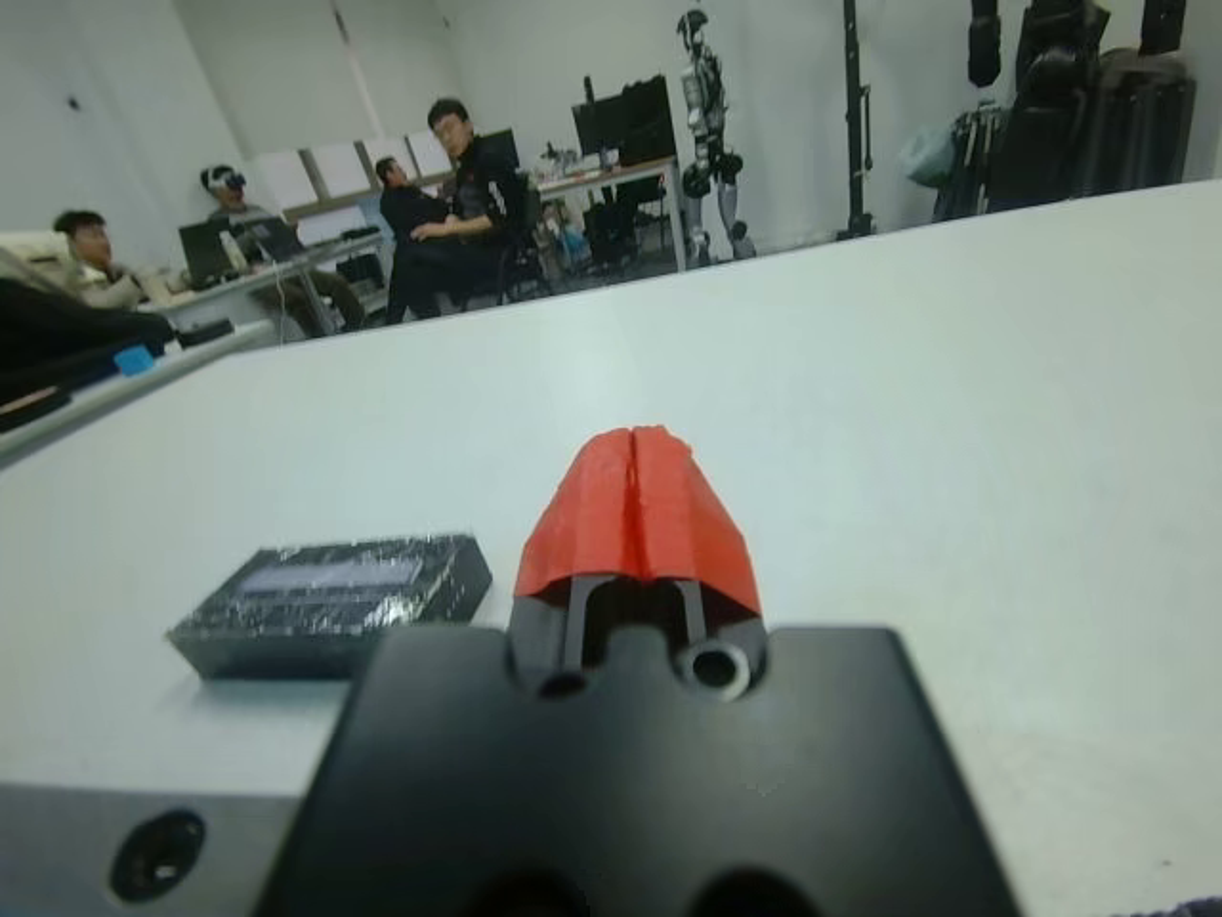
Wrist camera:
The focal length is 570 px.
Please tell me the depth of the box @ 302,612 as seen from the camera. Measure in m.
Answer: 0.212
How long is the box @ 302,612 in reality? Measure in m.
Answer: 0.118
